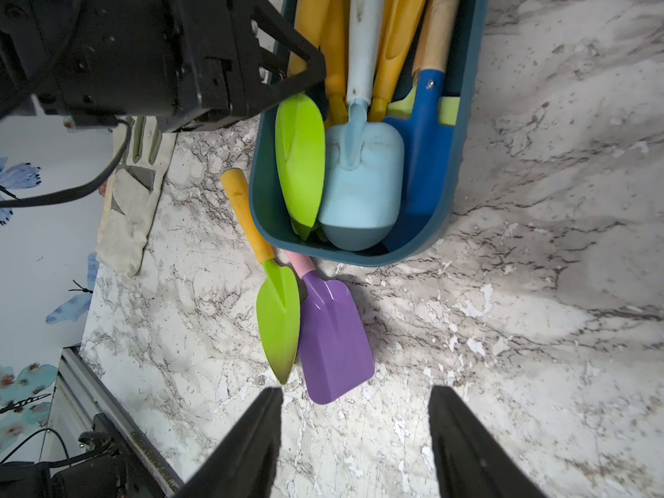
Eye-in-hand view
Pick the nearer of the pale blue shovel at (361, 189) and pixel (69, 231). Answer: pale blue shovel at (361, 189)
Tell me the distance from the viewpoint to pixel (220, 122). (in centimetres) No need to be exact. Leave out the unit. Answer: 17
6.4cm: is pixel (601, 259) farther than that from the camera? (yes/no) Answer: Yes.
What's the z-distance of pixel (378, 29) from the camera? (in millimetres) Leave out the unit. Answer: 199
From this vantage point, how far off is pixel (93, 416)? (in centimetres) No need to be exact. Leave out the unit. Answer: 47
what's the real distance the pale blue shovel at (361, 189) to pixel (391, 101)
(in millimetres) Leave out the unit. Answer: 82
